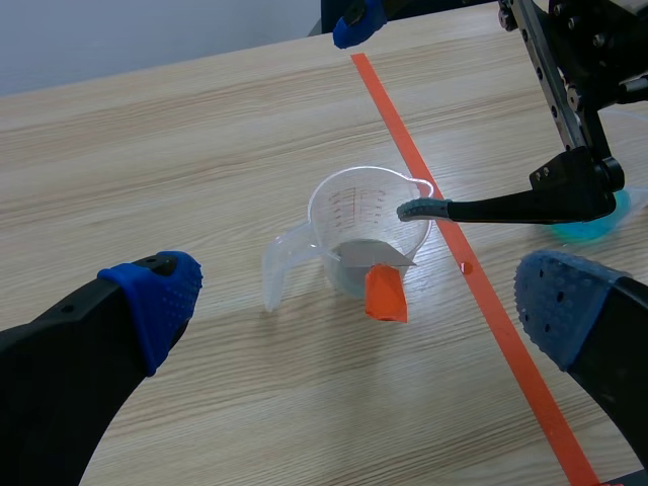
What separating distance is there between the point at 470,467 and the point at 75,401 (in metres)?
0.292

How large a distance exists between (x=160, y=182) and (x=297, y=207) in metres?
0.158

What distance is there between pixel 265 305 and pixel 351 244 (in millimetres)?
99

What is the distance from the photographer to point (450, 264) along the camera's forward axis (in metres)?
0.371

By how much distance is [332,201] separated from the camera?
337mm

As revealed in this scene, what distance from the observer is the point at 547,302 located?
0.094 metres

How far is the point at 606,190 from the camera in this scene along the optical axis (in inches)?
6.64

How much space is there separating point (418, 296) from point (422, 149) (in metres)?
0.183

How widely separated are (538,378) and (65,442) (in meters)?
0.333

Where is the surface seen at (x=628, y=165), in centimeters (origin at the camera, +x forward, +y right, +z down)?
(42.5, 32.5, -9.2)

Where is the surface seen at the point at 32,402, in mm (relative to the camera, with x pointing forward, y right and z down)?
(63, -47, 24)

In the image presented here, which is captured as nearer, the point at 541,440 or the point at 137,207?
the point at 541,440

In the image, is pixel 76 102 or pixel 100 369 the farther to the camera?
pixel 76 102

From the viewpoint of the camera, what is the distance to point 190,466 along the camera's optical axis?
29.4 centimetres

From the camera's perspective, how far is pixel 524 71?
51.4 centimetres

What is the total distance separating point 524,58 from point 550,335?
0.559 m

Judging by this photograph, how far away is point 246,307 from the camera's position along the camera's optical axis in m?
0.358

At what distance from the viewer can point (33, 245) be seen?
402 millimetres

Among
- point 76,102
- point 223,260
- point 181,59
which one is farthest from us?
point 181,59

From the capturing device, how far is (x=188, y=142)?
46.9 centimetres

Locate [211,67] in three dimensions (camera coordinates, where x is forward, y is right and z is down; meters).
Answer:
(0.542, -0.159, -0.252)

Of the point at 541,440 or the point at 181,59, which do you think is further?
the point at 181,59

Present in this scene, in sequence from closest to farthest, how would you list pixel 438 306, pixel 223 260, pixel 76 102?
pixel 438 306 < pixel 223 260 < pixel 76 102
